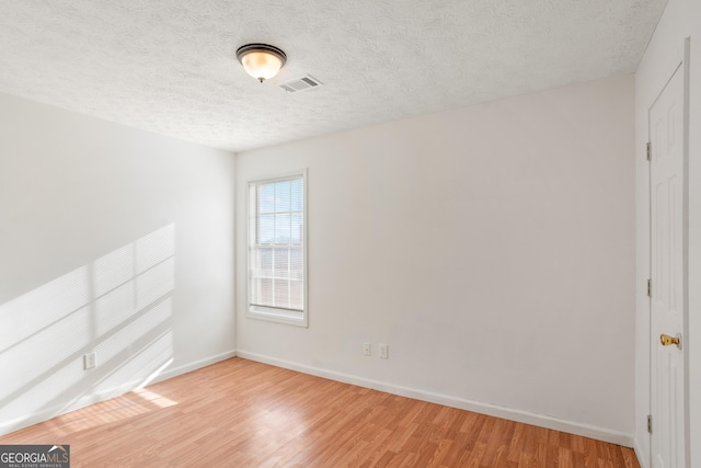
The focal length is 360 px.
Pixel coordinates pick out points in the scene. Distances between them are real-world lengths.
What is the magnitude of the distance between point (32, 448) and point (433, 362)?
124 inches

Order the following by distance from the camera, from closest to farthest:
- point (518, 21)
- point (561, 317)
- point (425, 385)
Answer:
point (518, 21), point (561, 317), point (425, 385)

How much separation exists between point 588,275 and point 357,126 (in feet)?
8.06

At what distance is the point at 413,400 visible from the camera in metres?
3.32

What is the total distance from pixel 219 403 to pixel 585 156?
3.70 metres

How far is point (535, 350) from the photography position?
283 cm

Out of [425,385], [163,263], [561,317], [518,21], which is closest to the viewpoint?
[518,21]

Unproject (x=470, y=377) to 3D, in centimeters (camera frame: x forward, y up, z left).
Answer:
(310, -124, -104)

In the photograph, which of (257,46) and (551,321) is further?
(551,321)

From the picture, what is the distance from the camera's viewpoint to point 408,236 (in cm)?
343

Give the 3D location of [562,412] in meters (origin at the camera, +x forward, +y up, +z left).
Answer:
(2.73, -1.36, -1.62)

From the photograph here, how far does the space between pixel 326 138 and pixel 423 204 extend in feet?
4.51

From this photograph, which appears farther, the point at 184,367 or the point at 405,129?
the point at 184,367

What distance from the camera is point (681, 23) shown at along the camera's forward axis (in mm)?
1562

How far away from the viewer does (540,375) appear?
2809mm

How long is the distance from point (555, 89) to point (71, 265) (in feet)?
14.2

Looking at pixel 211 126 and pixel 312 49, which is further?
pixel 211 126

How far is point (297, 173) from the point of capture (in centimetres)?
420

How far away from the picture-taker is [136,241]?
367 cm

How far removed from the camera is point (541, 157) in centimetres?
283

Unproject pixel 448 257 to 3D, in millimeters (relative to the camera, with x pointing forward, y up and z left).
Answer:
(3211, -206, -880)

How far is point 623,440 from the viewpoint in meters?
2.52

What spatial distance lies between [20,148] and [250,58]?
2.21 metres
